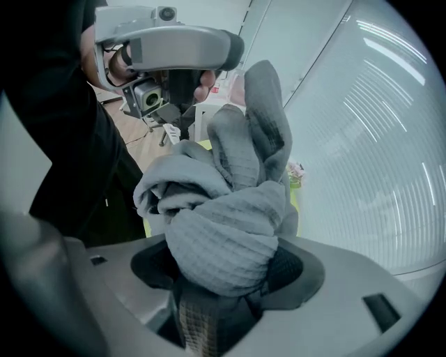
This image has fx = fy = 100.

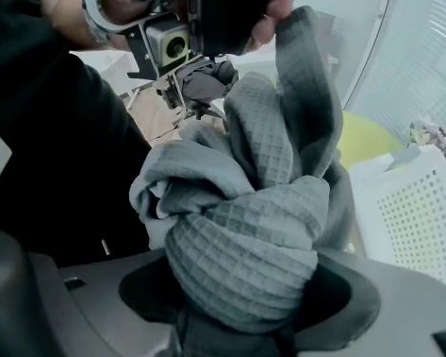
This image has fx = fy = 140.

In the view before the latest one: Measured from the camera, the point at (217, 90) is 74.4cm away.
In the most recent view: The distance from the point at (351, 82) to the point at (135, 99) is 277.1cm.
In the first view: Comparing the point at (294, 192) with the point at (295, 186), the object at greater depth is the point at (294, 192).
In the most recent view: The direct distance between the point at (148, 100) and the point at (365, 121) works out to 249.1cm.
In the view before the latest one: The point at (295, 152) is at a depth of 60.6cm.
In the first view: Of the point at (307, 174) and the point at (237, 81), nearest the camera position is the point at (307, 174).
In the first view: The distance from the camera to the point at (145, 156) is 120.7cm.
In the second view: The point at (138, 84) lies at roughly 208.5cm from the camera.
